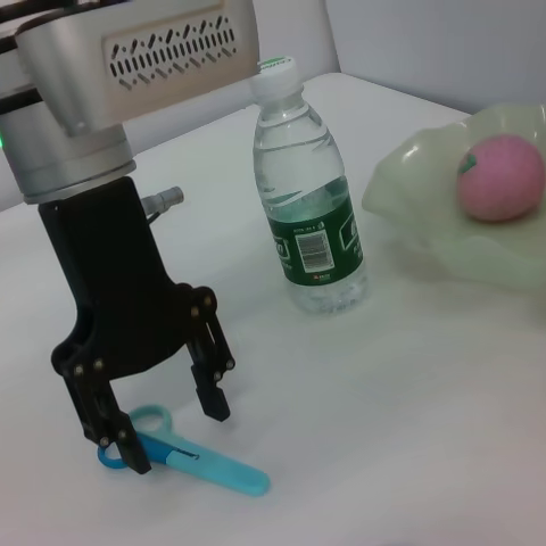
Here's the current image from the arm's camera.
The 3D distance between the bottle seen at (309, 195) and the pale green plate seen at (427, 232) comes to 13.3 centimeters.
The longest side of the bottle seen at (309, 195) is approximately 17.9 centimeters.
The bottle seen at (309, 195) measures 5.9 centimeters across.
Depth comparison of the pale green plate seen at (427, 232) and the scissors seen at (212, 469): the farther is the pale green plate.
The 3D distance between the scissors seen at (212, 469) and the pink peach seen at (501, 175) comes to 29.3 centimeters.
